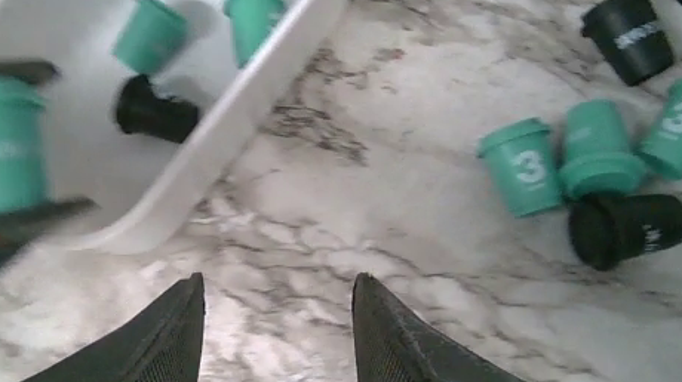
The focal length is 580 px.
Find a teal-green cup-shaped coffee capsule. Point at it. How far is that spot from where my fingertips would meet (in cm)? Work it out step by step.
Where the fingertips would meet: pixel (264, 294), depth: about 14.9 cm
Teal-green cup-shaped coffee capsule: pixel (515, 153), depth: about 27.3 cm
Forward = object depth - fingertip depth = 27.3 - 14.9 = 12.4 cm
Right of the fingertips: about 11.3 cm
Down from the fingertips: about -5.1 cm
Straight-line distance = sqrt(forward^2 + right^2 + down^2) = sqrt(12.4^2 + 11.3^2 + (-5.1)^2) = 17.5 cm
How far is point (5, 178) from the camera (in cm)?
18.9
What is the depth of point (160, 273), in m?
0.326
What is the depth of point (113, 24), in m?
0.383
